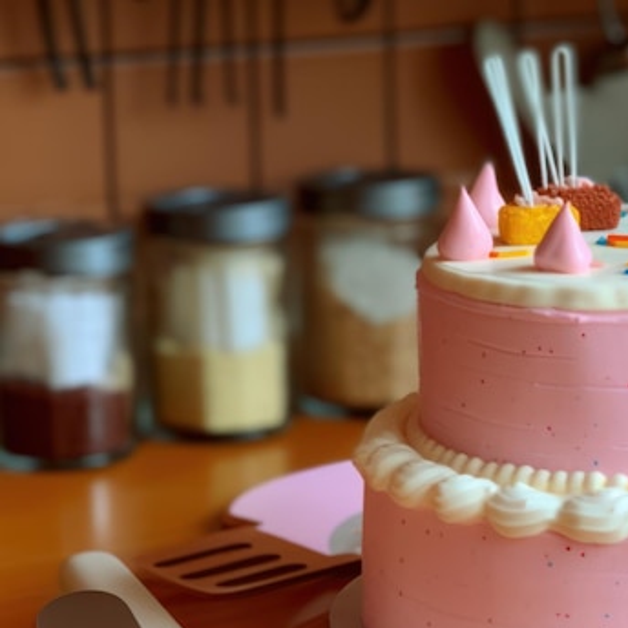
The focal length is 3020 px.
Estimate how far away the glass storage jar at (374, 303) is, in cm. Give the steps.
Edge pixels: (370, 169), (351, 409)
Real size ≈ 11.2 cm
Apparent size = √((370 − 351)² + (409 − 169)²) = 241 px
Depth = focal length × real size ÷ apparent size = 3020 × 11.2 ÷ 241 = 140.3 cm
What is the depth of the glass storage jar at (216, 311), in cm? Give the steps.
Edge pixels: (216, 189), (213, 436)
Real size ≈ 11.1 cm
Apparent size = √((216 − 213)² + (436 − 189)²) = 247 px
Depth = focal length × real size ÷ apparent size = 3020 × 11.1 ÷ 247 = 135.7 cm
